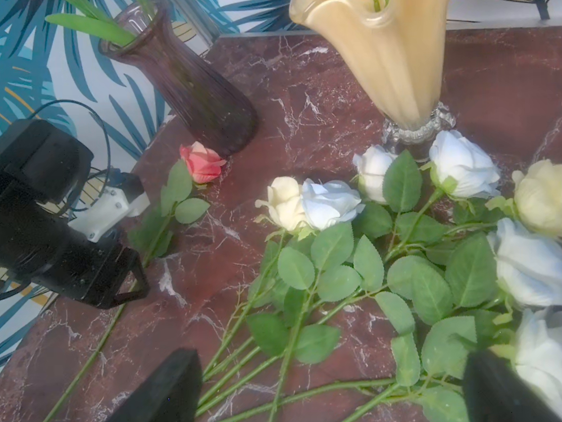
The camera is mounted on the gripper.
<question>Between point (559,179) and point (245,123), what's closest to the camera?</question>
<answer>I'd say point (559,179).</answer>
<question>Let me know the depth of point (204,96). Answer in centimeters.</question>
<answer>I'd say 48.6 centimetres.</answer>
<question>Estimate the camera's range to point (343,308). Answer in centimeters.</question>
<answer>Somewhere near 38.0 centimetres.</answer>
<question>Any idea how far point (109,324) is from point (245,123)? Answer in centimeters.</question>
<answer>About 33.1 centimetres, straight-line.</answer>
